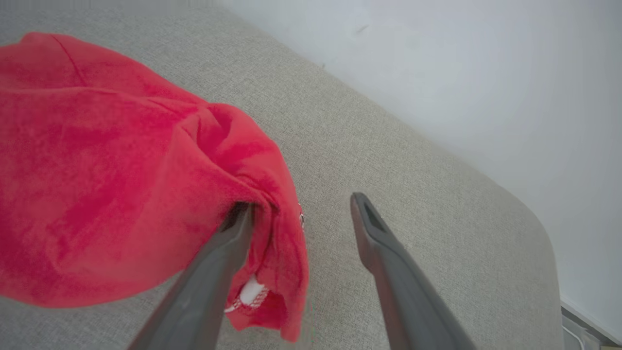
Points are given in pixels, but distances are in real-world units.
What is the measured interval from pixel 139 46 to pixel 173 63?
0.033 meters

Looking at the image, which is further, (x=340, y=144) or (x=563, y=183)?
(x=563, y=183)

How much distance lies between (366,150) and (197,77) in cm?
17.6

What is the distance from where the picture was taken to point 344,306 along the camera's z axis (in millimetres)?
174

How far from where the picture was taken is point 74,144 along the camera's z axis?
122mm

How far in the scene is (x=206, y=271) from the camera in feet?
0.224

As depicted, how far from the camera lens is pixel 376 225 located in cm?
8.5

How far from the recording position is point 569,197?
15.77 inches

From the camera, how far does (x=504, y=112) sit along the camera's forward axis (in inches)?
13.90

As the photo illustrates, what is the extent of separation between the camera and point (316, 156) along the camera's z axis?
0.221 meters

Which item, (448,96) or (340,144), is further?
(448,96)

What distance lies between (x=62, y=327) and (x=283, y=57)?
0.292 meters

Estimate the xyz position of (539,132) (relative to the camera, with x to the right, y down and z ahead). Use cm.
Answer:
(35.2, -6.3, 35.0)

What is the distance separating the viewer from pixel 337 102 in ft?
0.899

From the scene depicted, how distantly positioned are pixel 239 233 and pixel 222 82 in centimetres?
18.4

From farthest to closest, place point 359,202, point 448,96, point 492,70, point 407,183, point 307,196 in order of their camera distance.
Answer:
point 448,96 > point 492,70 > point 407,183 > point 307,196 > point 359,202

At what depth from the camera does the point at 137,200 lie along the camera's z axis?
12.7cm

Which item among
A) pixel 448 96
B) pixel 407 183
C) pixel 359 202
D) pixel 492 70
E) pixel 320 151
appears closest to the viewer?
pixel 359 202

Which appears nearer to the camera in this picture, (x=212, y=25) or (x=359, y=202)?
(x=359, y=202)

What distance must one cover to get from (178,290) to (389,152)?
9.56 inches

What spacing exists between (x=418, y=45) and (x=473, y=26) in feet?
0.225

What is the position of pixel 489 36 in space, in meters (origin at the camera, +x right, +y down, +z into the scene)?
(0.232, -0.177, 0.296)

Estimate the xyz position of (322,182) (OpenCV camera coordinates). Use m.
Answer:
(0.012, 0.008, 0.211)
